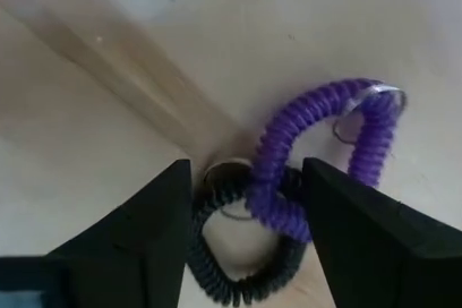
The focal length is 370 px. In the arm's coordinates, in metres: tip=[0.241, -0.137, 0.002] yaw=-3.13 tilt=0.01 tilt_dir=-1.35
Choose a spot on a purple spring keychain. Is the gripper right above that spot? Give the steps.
Purple spring keychain: pixel (325, 129)
Spot straight below the gripper: (252, 166)
Error right in the picture ≈ 0.025 m
Error up in the picture ≈ 0.009 m
Picture right, in the arm's axes = (cos(yaw), sin(yaw)) = (cos(-3.13), sin(-3.13)) = (-1.000, -0.012)
Picture up, in the arm's axes = (-sin(yaw), cos(yaw)) = (0.012, -1.000)
Move = error right * picture right + error up * picture up = 0.025 * (-1.000, -0.012) + 0.009 * (0.012, -1.000) = (-0.025, -0.009) m
Goal = tip + move = (0.241, -0.137) + (-0.025, -0.009) = (0.216, -0.146) m
Length of the move = sqrt((-0.025)^2 + (-0.009)^2) = 0.027 m
Lined up (within 0.02 m)? 0.027 >= 0.02, so no
